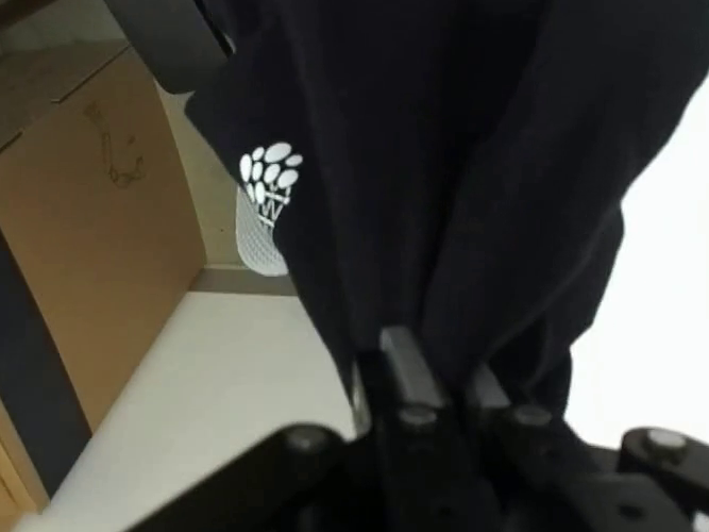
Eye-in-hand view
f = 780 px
I want the one farther from the camera, the surface at [128, 326] or the surface at [634, 486]. The surface at [128, 326] is the more distant one.
Of the surface at [208, 519] and the surface at [517, 438], which is a longer way from the camera? The surface at [517, 438] lies farther out.
Depth to the surface at [49, 70], please. It's 55.5 in away.
Which of the surface at [33, 215] and the surface at [169, 118] is at the front, depth-wise? The surface at [33, 215], it seems.
